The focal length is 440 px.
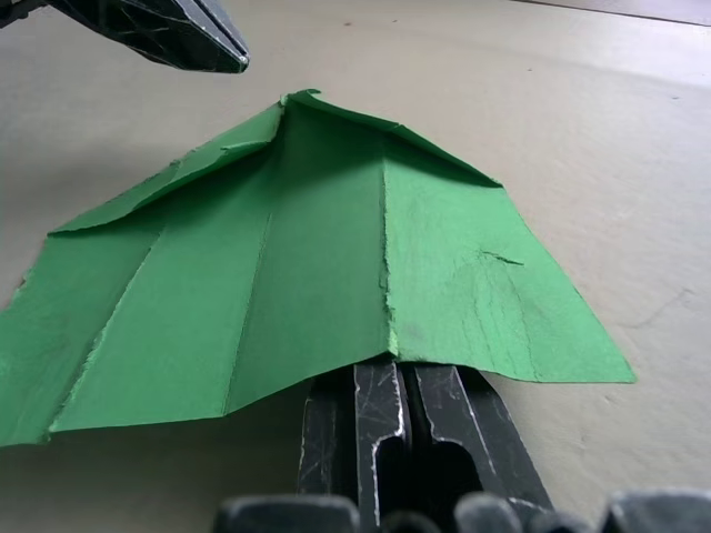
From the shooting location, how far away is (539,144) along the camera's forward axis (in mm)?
153

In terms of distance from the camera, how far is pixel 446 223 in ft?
0.35

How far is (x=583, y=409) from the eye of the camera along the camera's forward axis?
8.8 cm

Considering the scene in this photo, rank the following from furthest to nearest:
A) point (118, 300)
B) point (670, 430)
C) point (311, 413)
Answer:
point (118, 300) → point (670, 430) → point (311, 413)

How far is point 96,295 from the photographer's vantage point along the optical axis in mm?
114

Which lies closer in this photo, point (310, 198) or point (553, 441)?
point (553, 441)

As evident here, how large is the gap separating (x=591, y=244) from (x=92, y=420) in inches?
5.04

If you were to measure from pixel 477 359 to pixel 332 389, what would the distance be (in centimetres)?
2.5

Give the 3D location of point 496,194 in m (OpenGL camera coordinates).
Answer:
(0.042, 0.020, -0.130)

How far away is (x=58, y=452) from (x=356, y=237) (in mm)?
77

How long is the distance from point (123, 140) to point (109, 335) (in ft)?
0.31

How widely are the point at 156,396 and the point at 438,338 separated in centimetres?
5.9

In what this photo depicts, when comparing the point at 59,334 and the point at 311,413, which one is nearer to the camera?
the point at 311,413

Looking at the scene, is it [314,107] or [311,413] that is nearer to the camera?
[311,413]

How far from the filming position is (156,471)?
86 millimetres

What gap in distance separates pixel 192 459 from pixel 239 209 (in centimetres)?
6.8

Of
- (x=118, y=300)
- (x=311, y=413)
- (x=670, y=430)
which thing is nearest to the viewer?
(x=311, y=413)

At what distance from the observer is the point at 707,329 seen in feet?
0.33

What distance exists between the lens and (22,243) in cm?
13.1

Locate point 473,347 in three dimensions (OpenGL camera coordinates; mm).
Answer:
(21, -15, -76)

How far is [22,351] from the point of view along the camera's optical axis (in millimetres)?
99

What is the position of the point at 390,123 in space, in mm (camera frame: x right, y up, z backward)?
(10, 39, -121)

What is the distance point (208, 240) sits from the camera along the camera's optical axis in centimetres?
12.1
